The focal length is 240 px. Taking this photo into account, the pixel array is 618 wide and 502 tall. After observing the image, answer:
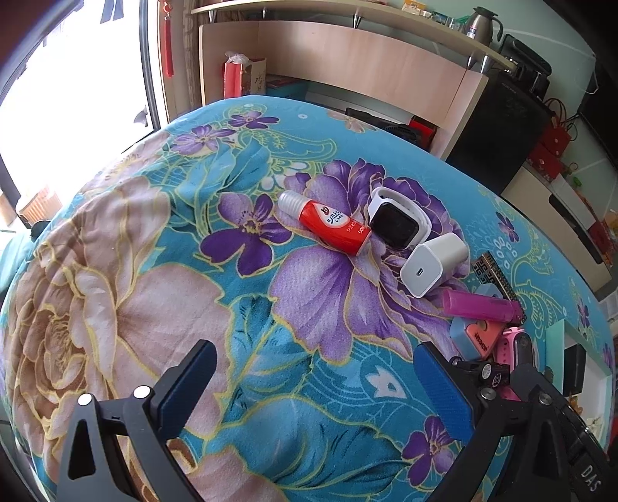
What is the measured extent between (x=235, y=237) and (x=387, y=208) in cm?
11.8

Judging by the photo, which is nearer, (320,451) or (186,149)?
(320,451)

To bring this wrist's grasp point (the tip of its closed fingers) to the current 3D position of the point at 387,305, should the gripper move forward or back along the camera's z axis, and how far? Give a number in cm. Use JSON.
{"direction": "forward", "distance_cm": 3.0}

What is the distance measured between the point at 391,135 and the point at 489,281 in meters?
0.252

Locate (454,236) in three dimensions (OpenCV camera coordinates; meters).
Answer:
(0.109, -0.028, 0.160)

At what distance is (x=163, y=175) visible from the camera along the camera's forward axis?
180 mm

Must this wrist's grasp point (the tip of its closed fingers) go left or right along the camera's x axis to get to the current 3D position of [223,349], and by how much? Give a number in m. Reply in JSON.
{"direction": "left", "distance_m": 0.052}

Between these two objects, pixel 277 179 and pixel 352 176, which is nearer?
pixel 277 179

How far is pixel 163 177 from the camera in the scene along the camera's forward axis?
0.586 feet

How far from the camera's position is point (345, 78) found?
0.985m

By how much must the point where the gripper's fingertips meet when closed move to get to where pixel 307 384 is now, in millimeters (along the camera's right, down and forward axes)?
(-3, 29, -6)

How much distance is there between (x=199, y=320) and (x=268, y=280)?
53 mm

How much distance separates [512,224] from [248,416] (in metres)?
0.368

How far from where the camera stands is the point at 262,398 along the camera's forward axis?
0.379 ft

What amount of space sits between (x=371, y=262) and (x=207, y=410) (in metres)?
0.151

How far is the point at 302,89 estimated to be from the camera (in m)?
1.215

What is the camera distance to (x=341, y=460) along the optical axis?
101mm

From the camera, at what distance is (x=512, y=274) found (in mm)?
198

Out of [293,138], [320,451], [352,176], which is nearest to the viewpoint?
[320,451]

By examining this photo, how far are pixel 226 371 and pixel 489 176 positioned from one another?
132.8 cm

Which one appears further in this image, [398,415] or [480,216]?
[480,216]

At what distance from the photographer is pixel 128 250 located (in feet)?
0.462

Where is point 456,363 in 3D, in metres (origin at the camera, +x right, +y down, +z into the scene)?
(0.101, 0.065, 0.137)

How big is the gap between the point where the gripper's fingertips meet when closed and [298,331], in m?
0.013

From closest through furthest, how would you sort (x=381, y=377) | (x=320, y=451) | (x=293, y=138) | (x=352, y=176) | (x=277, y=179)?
(x=320, y=451), (x=381, y=377), (x=277, y=179), (x=352, y=176), (x=293, y=138)

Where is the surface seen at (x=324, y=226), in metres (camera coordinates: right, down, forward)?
(0.008, -0.033, 0.168)

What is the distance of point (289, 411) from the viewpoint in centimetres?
11.4
